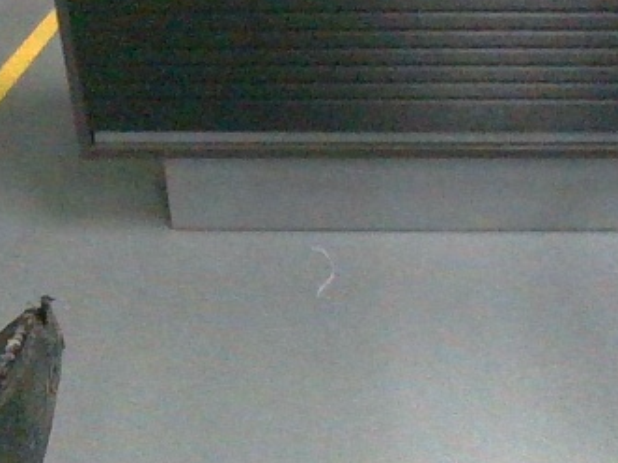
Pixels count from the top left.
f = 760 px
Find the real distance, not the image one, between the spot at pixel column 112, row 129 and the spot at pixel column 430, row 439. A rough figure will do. around 21 in
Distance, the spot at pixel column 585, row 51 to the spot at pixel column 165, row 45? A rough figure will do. around 20 in
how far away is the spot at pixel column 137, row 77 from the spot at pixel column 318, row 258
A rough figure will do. around 14 in
